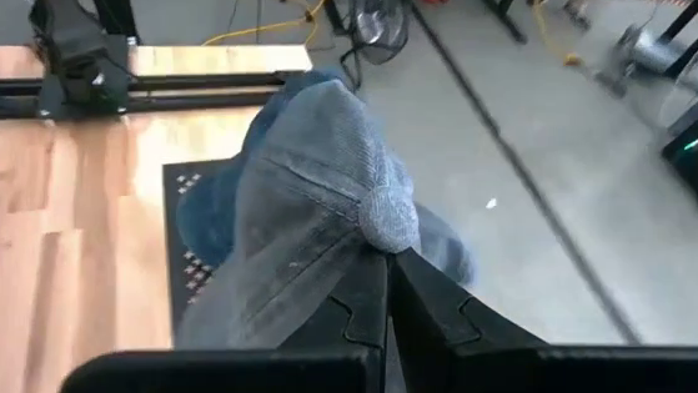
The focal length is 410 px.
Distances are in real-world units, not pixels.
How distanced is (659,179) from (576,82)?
2.717 ft

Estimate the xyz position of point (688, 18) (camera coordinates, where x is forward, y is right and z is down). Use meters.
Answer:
(2.848, 2.447, -1.288)

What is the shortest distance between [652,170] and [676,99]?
931mm

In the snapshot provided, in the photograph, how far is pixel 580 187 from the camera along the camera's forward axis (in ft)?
6.843

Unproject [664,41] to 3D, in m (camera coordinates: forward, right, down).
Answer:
(2.917, 2.330, -1.143)

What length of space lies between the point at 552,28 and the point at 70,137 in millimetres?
3408

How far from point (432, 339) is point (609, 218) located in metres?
2.320

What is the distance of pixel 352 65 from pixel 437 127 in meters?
0.599

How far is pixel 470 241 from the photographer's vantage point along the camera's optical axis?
172.9 centimetres

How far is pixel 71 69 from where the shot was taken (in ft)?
1.952

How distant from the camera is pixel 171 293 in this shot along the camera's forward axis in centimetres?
37.3

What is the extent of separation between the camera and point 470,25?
2.875 m

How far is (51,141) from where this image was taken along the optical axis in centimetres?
62.1

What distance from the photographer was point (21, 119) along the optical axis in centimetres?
63.2

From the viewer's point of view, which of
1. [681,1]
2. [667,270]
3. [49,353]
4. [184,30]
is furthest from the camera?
[681,1]

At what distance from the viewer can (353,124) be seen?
114mm

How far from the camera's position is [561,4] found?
10.970ft

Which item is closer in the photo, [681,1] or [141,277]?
[141,277]

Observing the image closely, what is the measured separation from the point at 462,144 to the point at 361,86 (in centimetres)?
62.7

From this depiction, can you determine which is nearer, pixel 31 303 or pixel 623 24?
pixel 31 303

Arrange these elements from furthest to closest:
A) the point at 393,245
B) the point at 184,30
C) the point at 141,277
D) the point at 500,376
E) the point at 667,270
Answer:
the point at 184,30 → the point at 667,270 → the point at 141,277 → the point at 393,245 → the point at 500,376

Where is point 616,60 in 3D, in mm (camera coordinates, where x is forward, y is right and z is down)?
(2983, 2009, -1024)

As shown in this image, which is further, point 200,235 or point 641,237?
point 641,237
